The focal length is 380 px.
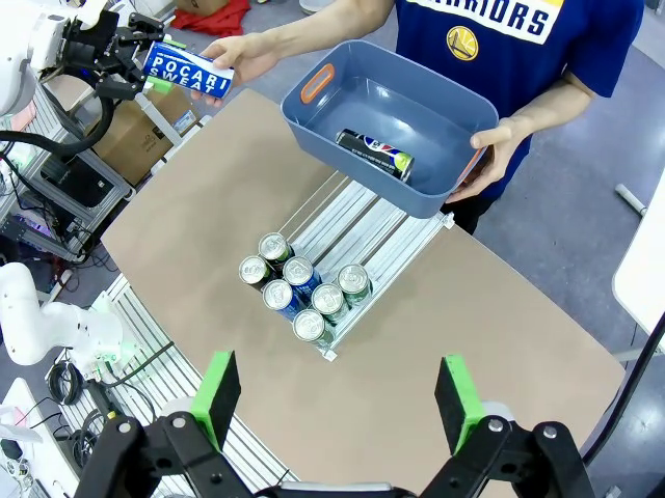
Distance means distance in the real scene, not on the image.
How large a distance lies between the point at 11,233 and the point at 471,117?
2.013 metres

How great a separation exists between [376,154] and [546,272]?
1428mm

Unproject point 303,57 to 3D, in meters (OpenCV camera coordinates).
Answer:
(-0.172, -1.265, 2.121)

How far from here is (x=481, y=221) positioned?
1678 mm

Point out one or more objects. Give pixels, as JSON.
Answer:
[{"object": "white wire rack", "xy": [384, 233]}]

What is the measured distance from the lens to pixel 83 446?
82.4cm

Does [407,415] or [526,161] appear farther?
[526,161]

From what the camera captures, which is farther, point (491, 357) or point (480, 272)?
point (480, 272)

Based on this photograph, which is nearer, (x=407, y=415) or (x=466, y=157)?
(x=466, y=157)

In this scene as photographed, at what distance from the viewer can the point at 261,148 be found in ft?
2.924

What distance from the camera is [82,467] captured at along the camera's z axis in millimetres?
809

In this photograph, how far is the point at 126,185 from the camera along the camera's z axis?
188.9 cm

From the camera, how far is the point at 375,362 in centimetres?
69.5

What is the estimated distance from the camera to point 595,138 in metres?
1.694

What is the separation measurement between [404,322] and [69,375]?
39.16 inches

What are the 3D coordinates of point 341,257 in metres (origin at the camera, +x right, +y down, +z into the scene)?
(0.020, -0.001, 0.764)

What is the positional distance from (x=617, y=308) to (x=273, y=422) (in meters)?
1.703

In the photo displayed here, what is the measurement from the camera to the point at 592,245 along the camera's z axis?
1546mm
